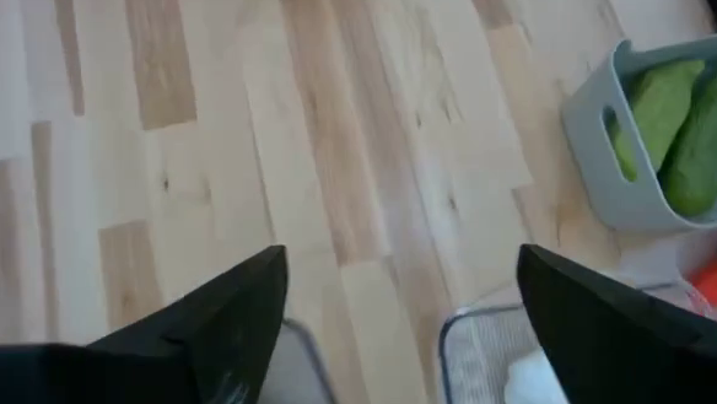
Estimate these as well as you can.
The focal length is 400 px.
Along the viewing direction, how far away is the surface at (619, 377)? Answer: approx. 6.9 centimeters
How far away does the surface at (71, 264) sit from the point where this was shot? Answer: approx. 31.0 centimeters
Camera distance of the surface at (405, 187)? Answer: approx. 32.9 centimeters
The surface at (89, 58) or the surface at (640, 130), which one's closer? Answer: the surface at (640, 130)
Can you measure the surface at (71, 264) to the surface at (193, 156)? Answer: approx. 12.2 centimeters
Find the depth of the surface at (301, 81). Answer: approx. 34.6 centimeters
